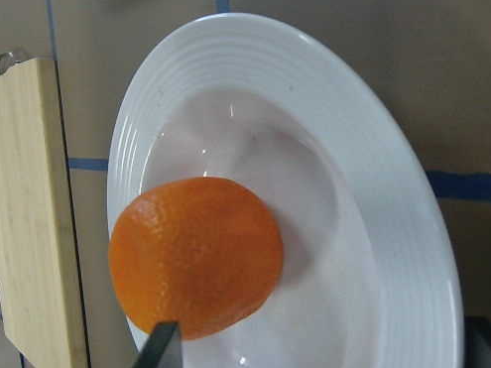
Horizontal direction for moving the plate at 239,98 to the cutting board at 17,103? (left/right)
left

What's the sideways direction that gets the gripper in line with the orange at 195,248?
left

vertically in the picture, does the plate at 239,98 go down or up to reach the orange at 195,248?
down

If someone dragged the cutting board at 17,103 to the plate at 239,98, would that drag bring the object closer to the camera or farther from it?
closer

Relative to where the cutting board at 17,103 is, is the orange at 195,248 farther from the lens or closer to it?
closer

